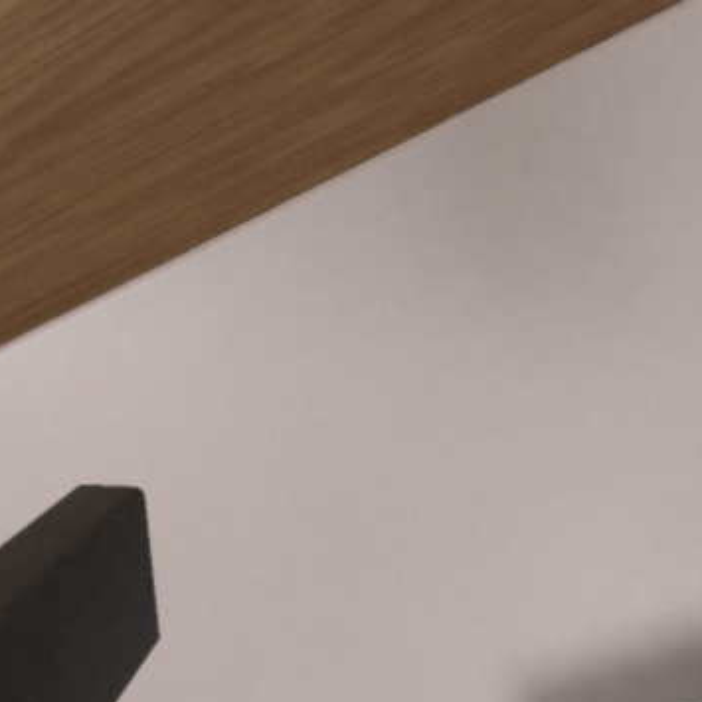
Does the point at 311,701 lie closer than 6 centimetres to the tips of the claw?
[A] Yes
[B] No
B
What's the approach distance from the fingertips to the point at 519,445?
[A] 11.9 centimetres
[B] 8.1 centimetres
B
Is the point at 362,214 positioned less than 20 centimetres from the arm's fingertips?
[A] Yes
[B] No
A
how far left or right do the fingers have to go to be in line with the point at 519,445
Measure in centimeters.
1.2 centimetres right
